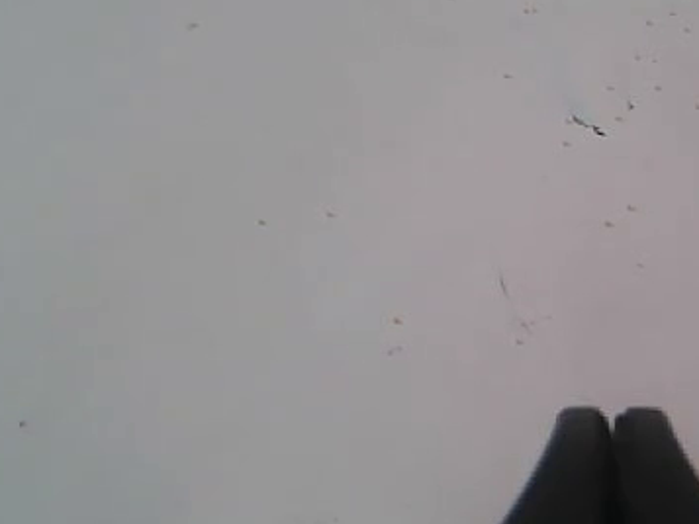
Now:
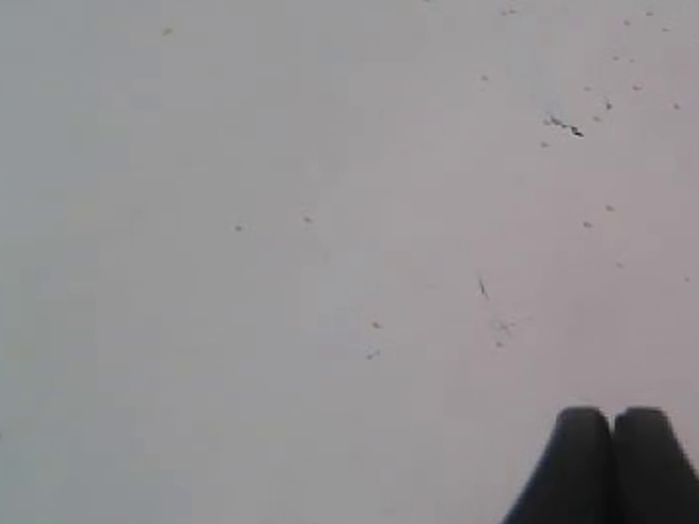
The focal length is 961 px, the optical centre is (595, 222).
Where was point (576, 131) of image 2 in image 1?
[598, 131]
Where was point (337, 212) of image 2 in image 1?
[359, 207]
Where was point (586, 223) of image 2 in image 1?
[606, 223]
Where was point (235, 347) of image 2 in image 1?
[257, 340]
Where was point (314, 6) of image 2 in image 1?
[338, 3]
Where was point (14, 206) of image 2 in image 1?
[40, 197]
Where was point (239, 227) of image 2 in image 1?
[262, 221]
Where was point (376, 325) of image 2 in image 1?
[397, 321]
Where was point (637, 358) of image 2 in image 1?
[656, 359]
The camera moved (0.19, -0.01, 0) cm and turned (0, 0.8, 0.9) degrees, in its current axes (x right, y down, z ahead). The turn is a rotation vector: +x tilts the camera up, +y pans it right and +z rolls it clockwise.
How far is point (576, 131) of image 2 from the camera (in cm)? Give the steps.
Same point in image 1: (598, 131)
Lens distortion: small
With the camera's turn undone = (598, 131) rotated by (0, -0.8, -0.9) degrees = (583, 131)
Parallax in x = 583 - 576 = 7 px, too small to triangulate
Estimated depth ≈ 31.7 cm
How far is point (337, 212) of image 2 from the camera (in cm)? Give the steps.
Same point in image 1: (359, 207)
Lens distortion: small
With the camera's turn undone = (359, 207) rotated by (0, -0.8, -0.9) degrees = (345, 211)
Parallax in x = 345 - 337 = 8 px, too small to triangulate
Estimated depth ≈ 29.6 cm
